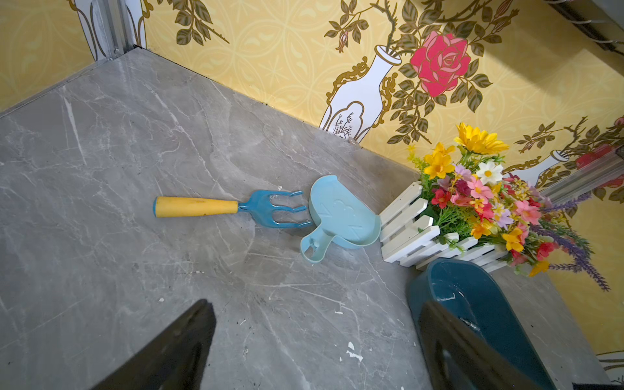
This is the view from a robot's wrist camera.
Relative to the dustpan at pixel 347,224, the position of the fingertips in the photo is lower.
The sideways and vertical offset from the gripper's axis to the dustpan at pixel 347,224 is 6.4 cm right and 14.8 cm down.
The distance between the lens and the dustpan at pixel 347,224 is 40.5 cm.
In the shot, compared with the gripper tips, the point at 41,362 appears lower.
